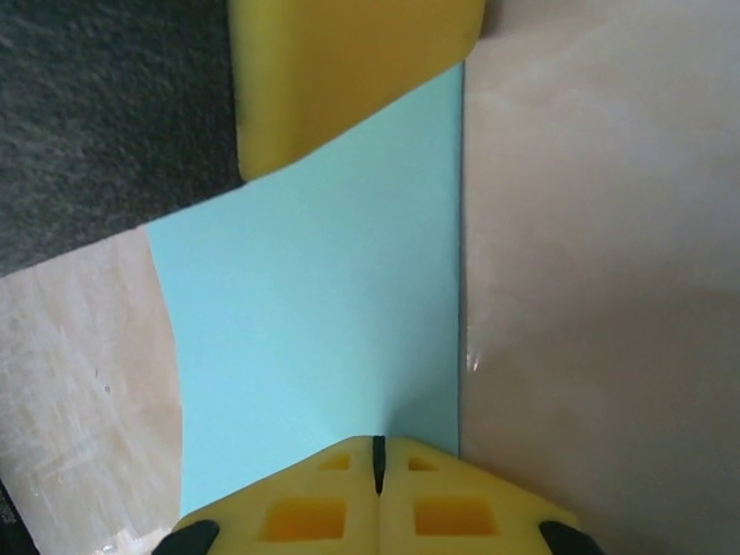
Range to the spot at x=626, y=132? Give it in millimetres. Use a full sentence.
The depth of the spot at x=626, y=132 is 59 millimetres.
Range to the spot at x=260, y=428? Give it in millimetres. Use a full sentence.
The depth of the spot at x=260, y=428 is 125 millimetres.
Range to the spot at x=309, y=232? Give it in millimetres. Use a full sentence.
The depth of the spot at x=309, y=232 is 100 millimetres.
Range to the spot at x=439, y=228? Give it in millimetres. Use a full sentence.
The depth of the spot at x=439, y=228 is 80 millimetres.
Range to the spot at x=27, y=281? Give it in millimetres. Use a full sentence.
The depth of the spot at x=27, y=281 is 239 millimetres.
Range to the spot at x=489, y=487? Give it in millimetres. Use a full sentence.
The depth of the spot at x=489, y=487 is 72 millimetres.
